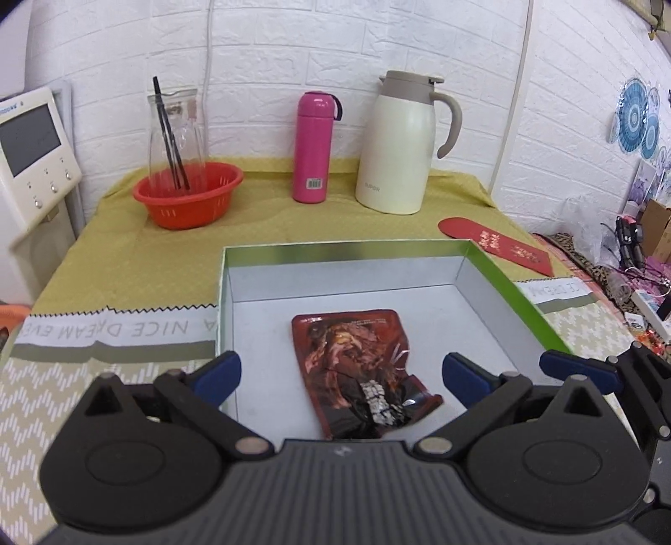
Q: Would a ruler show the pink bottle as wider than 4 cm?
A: yes
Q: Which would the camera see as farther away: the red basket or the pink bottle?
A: the pink bottle
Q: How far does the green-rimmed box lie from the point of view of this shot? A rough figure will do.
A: ~31 cm
